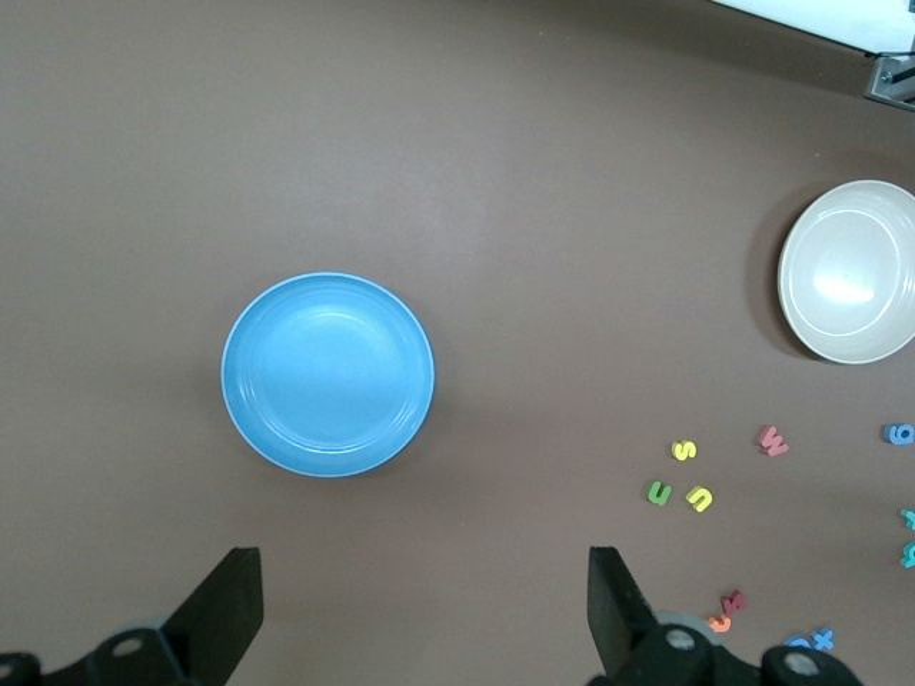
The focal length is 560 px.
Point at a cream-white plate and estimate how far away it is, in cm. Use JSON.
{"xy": [847, 265], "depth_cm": 60.6}
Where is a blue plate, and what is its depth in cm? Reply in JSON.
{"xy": [329, 370], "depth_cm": 54.5}
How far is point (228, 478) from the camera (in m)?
0.548
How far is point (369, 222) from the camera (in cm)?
53.8
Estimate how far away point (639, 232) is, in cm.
57.6
